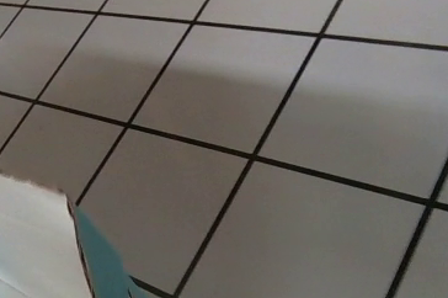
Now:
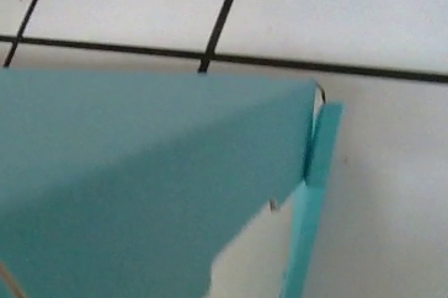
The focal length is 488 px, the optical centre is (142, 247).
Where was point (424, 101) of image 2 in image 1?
out of view
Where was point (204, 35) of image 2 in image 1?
[174, 282]
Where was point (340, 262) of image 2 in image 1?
out of view
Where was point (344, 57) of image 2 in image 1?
out of view
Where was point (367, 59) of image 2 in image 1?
out of view
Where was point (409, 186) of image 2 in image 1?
out of view
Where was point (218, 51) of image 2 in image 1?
[181, 297]
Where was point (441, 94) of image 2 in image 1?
out of view
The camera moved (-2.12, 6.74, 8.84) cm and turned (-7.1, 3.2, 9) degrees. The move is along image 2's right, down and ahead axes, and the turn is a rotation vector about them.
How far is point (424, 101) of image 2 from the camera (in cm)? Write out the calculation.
In image 1: out of view, so can't triangulate
Depth by eye ≈ 15.2 cm
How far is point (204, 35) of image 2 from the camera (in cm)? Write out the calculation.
In image 1: (174, 282)
Lens distortion: small
With the camera's turn undone = (174, 282) rotated by (7.1, -3.2, -9) degrees = (147, 218)
Disparity in y = 218 − 35 = 183 px
Pixels from centre = 218 − 247 = -29 px
Depth = (focal length × move down − pixels from centre × move ahead) ÷ disparity = (488 × 6.74 − (-29) × 8.84) ÷ 183 = (3289.12 − (-256.36)) ÷ 183 = 3545.48 ÷ 183 = 19.4 cm
